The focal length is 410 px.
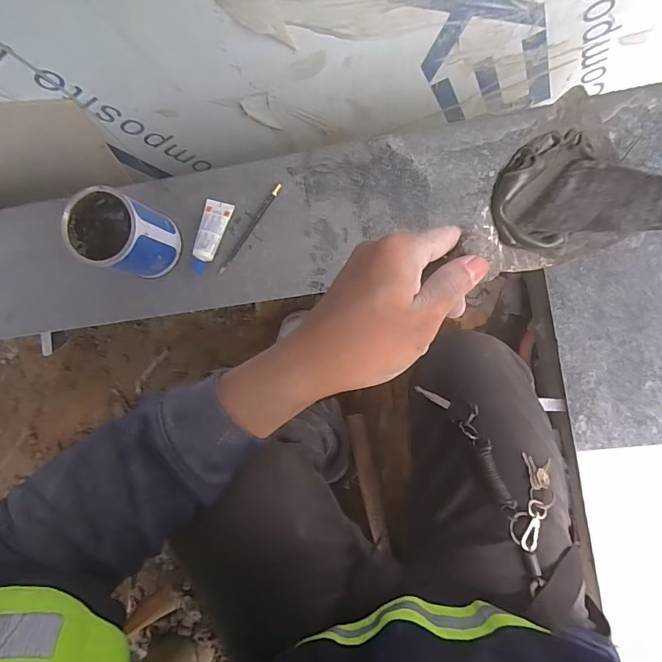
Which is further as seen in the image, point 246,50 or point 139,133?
point 139,133

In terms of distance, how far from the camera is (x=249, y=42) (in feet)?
2.069

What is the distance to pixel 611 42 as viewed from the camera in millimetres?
738

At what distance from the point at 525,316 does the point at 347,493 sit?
0.442 metres

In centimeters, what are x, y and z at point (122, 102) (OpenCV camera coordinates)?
(-36.7, -40.3, 72.5)

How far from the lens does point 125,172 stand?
0.876m

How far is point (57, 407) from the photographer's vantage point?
858 mm

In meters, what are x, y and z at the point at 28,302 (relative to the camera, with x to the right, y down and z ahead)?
(-0.502, -0.048, 0.683)

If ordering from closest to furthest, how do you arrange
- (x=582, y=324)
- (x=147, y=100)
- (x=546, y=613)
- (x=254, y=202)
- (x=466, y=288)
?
(x=466, y=288)
(x=546, y=613)
(x=582, y=324)
(x=254, y=202)
(x=147, y=100)

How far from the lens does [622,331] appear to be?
55.6 centimetres

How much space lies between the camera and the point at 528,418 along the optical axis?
478 mm

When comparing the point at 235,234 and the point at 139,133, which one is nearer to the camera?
the point at 235,234

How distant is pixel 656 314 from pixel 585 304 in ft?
0.302

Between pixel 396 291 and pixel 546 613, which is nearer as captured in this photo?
pixel 396 291

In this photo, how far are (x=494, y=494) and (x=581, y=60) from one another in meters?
0.806

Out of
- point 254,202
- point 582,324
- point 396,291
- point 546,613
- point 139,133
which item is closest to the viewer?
point 396,291

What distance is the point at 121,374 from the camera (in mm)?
815

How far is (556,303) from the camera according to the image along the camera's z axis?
56.9 centimetres

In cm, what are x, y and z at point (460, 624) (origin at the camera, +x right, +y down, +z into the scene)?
(9.4, 21.5, 30.1)

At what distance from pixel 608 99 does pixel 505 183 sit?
47.6 centimetres

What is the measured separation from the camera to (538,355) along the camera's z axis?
2.157 ft

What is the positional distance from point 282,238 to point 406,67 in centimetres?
39.8

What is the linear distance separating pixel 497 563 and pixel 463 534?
0.040 meters
